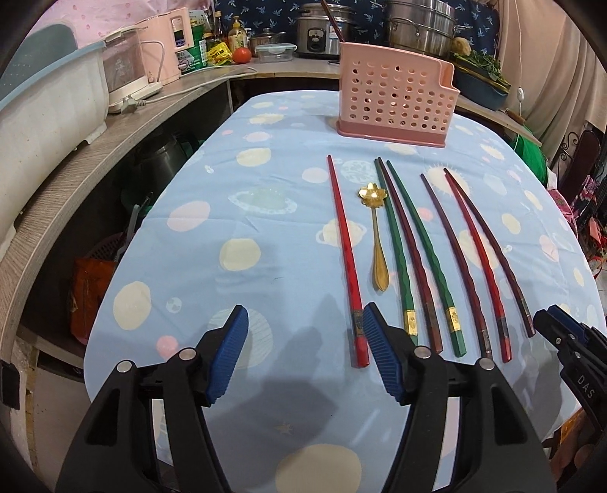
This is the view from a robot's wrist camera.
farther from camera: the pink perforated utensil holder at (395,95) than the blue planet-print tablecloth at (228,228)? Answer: Yes.
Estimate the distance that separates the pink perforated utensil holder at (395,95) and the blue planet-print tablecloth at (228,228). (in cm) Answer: 28.4
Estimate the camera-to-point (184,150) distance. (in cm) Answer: 54.6
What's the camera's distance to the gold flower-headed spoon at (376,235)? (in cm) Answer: 20.1
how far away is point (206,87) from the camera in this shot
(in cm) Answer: 37.0
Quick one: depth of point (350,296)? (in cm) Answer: 16.5
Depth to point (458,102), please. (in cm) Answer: 48.0
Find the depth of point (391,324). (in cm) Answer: 15.1
